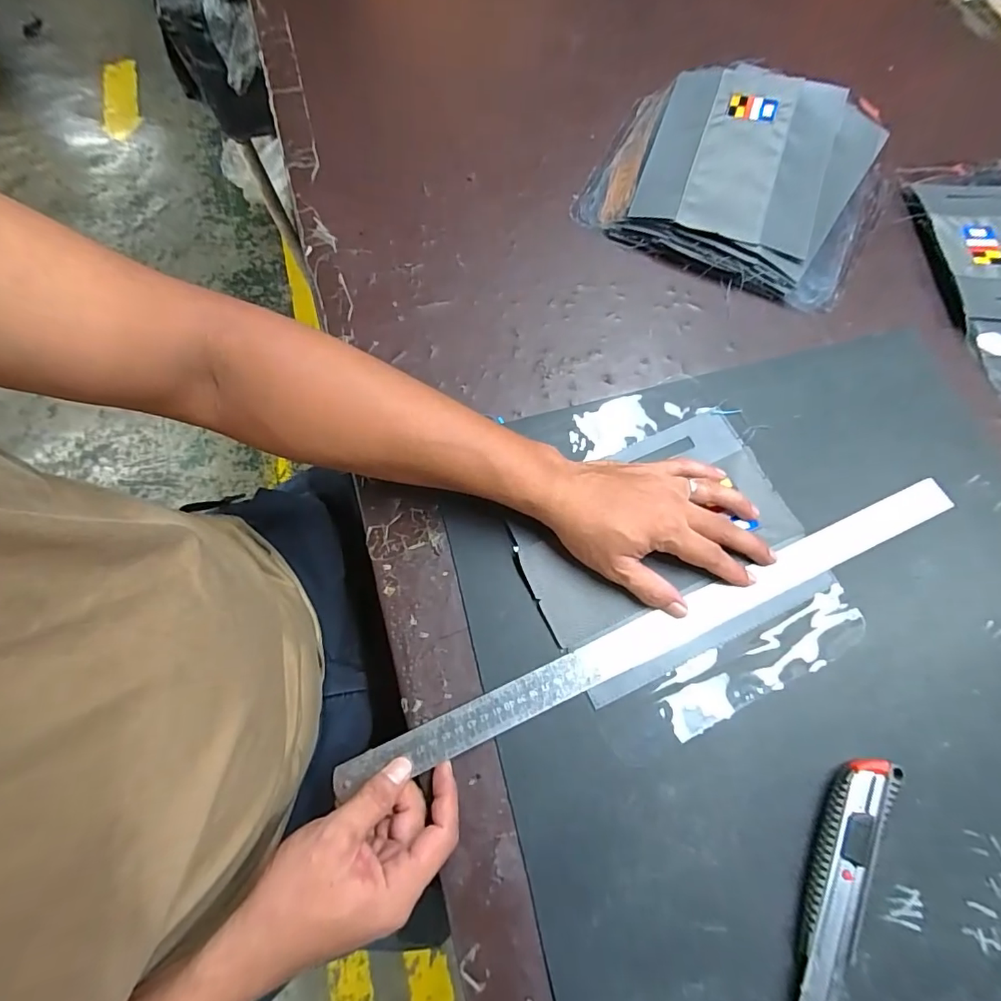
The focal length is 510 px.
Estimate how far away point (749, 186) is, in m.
0.505
